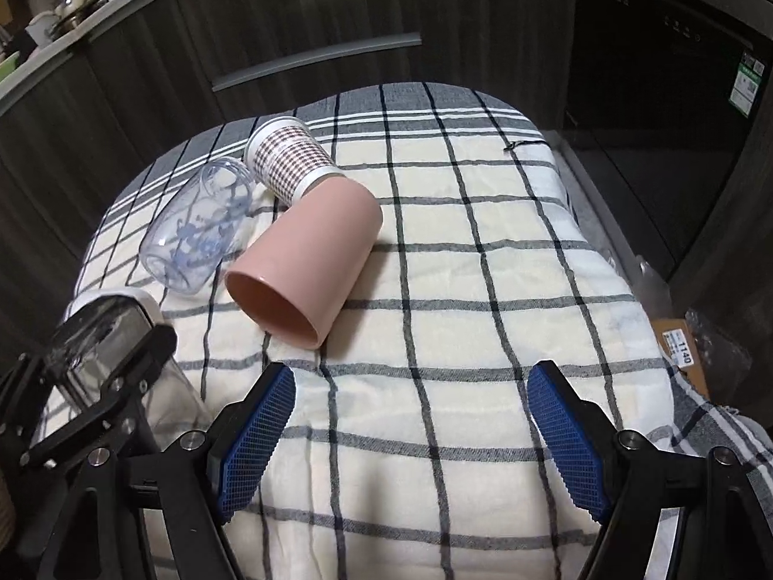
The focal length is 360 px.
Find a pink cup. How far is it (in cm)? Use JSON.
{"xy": [292, 282], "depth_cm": 18.8}
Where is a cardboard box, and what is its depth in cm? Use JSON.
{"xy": [674, 337], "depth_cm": 41.9}
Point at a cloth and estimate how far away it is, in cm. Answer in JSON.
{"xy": [413, 499], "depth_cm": 16.8}
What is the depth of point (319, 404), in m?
0.207
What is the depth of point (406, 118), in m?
0.397
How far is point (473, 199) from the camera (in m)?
0.300
